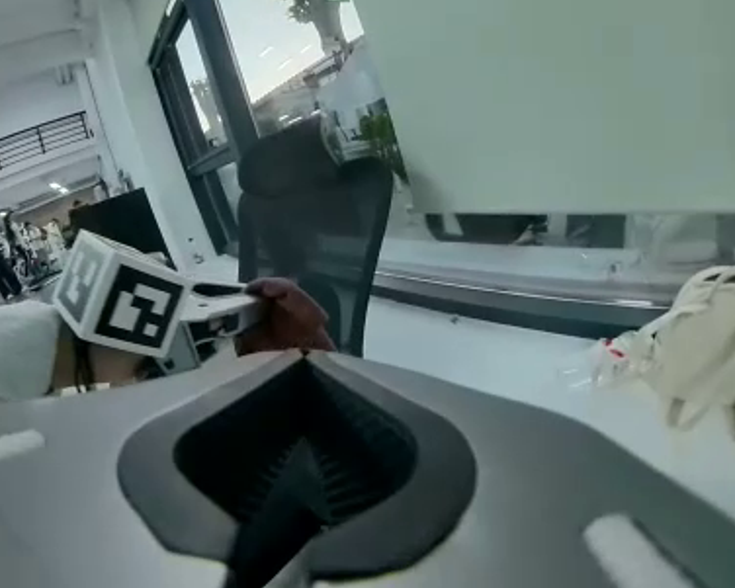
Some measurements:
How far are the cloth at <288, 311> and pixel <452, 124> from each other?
457mm.
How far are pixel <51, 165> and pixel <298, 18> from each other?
7209mm.
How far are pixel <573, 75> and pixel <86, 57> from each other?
3686mm.
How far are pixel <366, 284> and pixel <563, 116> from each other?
462mm.
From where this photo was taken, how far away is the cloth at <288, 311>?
314mm.
